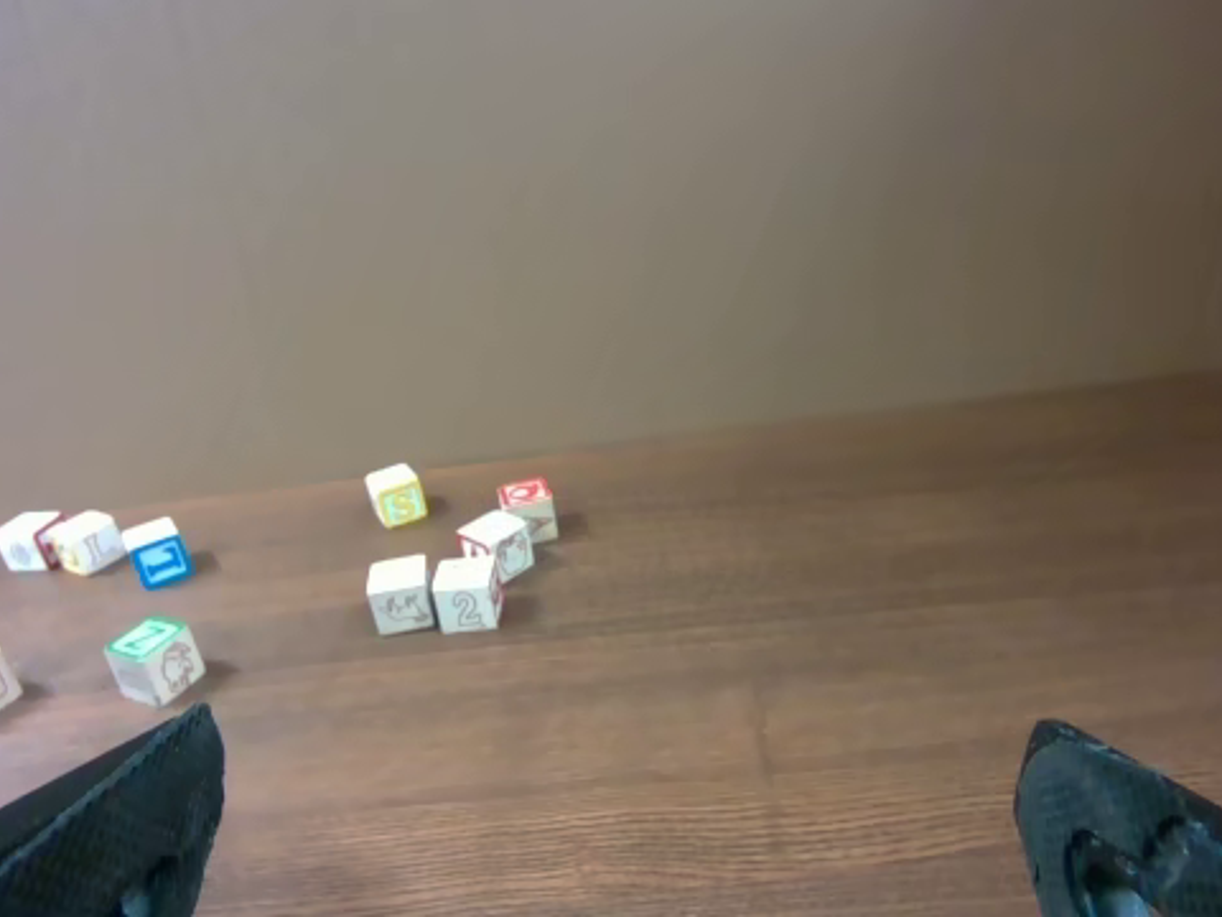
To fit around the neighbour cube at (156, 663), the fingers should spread 4cm.
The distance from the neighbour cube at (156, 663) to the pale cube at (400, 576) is 12cm.
